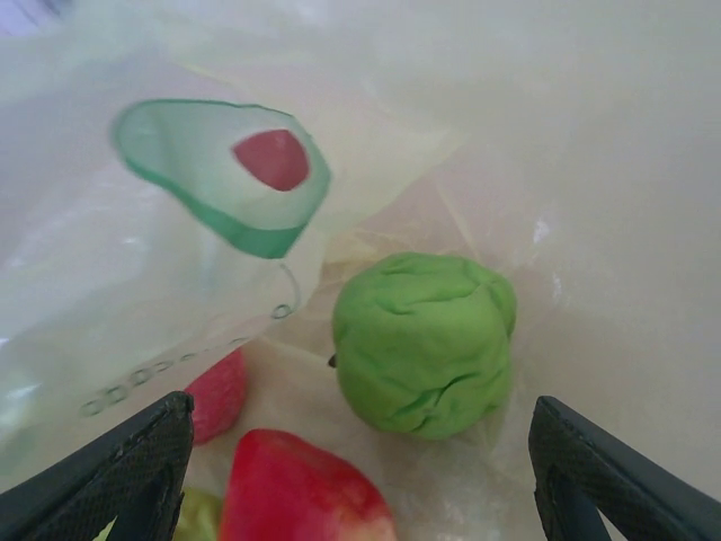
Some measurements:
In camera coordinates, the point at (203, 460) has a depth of 20.8cm.
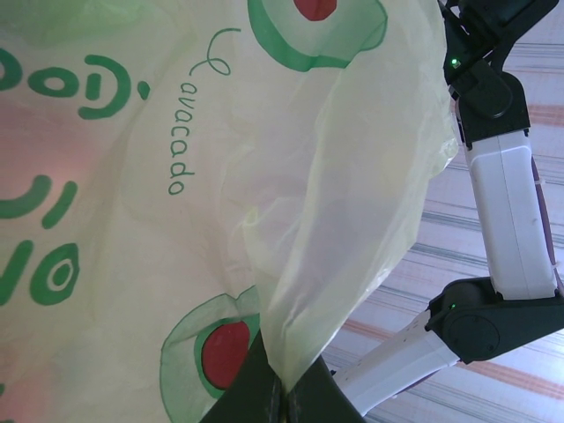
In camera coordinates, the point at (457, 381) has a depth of 76.5cm.
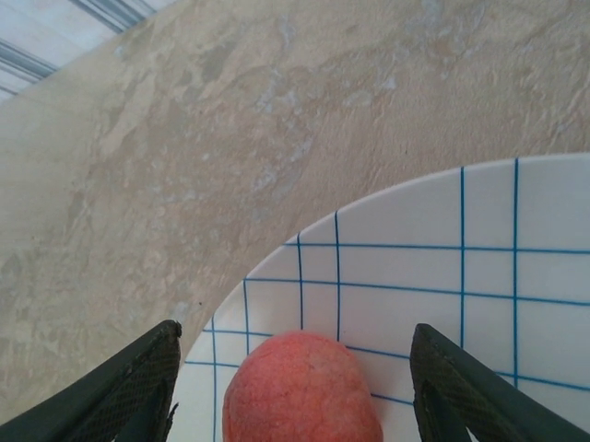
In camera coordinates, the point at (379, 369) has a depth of 10.7cm.
